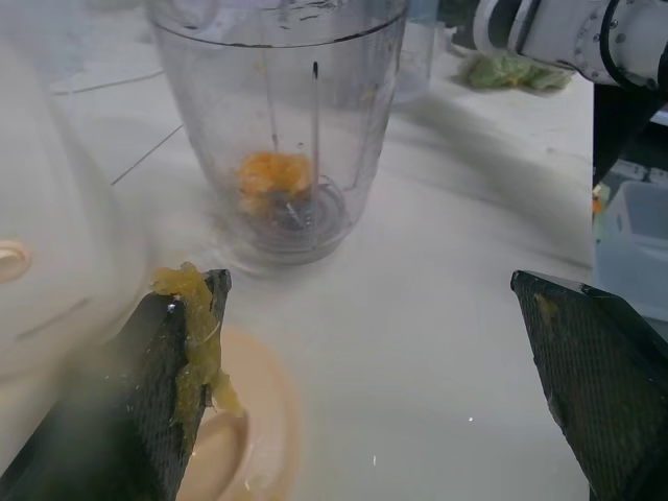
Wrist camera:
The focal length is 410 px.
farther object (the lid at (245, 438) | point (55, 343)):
Point (55, 343).
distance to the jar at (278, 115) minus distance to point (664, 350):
117 millimeters.
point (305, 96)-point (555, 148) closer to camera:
Point (305, 96).
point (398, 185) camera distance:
348 millimeters.
